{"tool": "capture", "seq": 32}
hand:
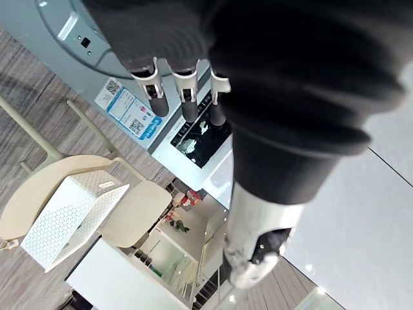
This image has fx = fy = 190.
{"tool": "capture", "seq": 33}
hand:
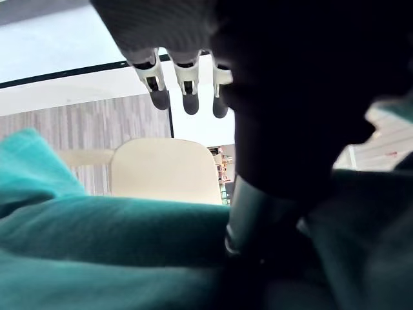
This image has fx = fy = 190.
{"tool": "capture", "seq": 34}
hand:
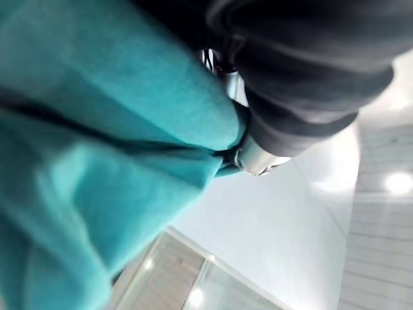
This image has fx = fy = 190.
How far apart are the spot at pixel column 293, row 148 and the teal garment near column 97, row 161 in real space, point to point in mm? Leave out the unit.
69
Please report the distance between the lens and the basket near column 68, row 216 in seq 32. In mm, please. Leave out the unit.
678
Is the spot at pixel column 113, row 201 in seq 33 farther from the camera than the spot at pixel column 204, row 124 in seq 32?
no
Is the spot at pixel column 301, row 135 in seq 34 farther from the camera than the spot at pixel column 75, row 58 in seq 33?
no
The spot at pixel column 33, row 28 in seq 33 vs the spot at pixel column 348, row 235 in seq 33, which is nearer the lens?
spot at pixel column 348, row 235 in seq 33
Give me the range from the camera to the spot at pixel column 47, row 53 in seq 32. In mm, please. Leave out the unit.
360
